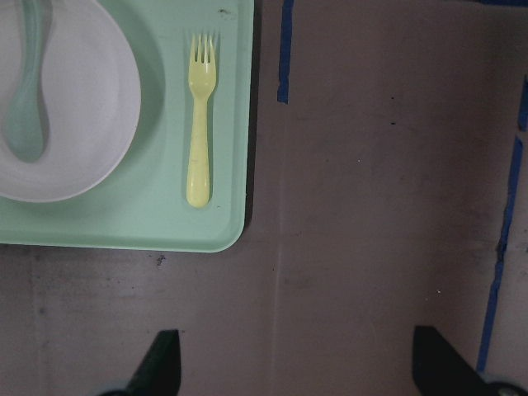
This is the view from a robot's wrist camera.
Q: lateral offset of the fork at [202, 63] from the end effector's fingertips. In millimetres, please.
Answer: Left by 70 mm.
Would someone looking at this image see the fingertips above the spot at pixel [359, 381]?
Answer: Yes.
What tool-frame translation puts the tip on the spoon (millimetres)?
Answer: Left by 240 mm; up by 101 mm; forward by 209 mm.
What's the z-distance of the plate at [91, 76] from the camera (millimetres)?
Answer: 353 mm.
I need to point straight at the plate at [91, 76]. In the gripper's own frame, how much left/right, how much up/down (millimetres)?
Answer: Left by 173 mm; up by 148 mm.
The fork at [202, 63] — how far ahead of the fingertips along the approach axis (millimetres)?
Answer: 210 mm.
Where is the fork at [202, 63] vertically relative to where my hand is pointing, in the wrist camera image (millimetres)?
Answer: Up by 158 mm.
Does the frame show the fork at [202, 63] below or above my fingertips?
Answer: Above.
